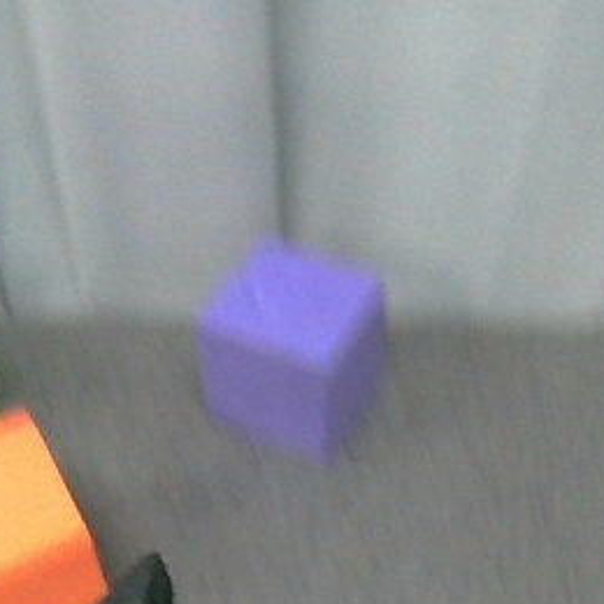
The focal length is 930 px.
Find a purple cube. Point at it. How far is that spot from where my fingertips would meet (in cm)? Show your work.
Where the fingertips would meet: pixel (393, 591), depth ~ 10.2 cm
Purple cube: pixel (293, 326), depth ~ 38.1 cm
Forward = object depth - fingertip depth = 38.1 - 10.2 = 27.9 cm
Right of the fingertips ~ -1.3 cm
Down from the fingertips ~ -5.8 cm
Total distance = sqrt(forward**2 + right**2 + down**2) = sqrt(27.9**2 + (-1.3)**2 + (-5.8)**2) = 28.5 cm
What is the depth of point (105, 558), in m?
0.38
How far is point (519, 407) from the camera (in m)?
0.44
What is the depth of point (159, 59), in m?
0.36
